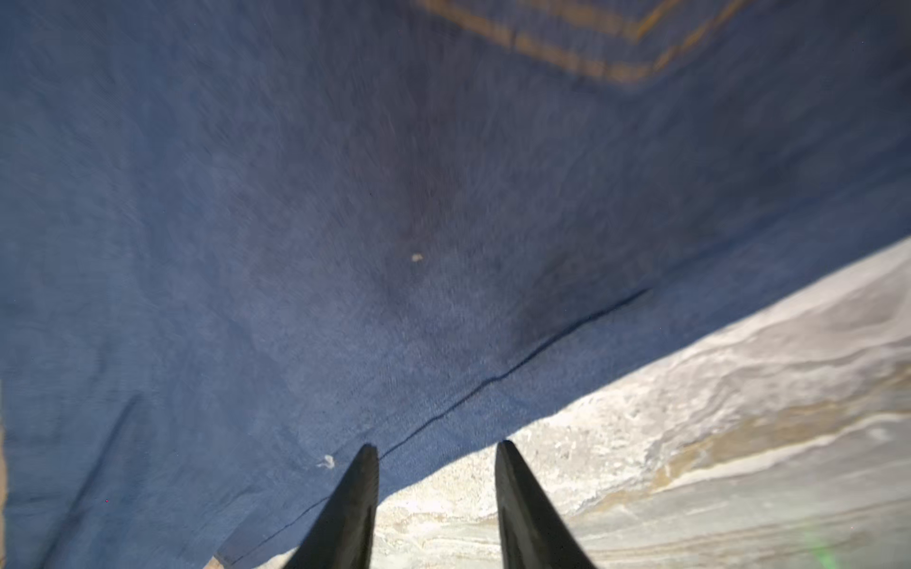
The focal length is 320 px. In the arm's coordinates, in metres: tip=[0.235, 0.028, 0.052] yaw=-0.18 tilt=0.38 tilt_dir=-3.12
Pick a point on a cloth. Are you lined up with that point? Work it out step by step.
Cloth: at (356, 222)
Going straight down, the gripper lands at: (467, 363)
Gap right in the picture ≈ -0.040 m
Gap up in the picture ≈ 0.052 m
Picture right, in the arm's axes = (cos(yaw), sin(yaw)) = (cos(-0.18), sin(-0.18)) = (0.984, -0.179)
Picture up, in the arm's axes = (-sin(yaw), cos(yaw)) = (0.179, 0.984)
Move = gap right × picture right + gap up × picture up = -0.040 × (0.984, -0.179) + 0.052 × (0.179, 0.984) = (-0.030, 0.058) m
Goal = tip + move = (0.235, 0.028) + (-0.030, 0.058) = (0.205, 0.086) m
Distance to move = √((-0.030)² + 0.058²) = 0.065 m
Lined up (within 0.02 m)? 0.065 ≥ 0.02, so no
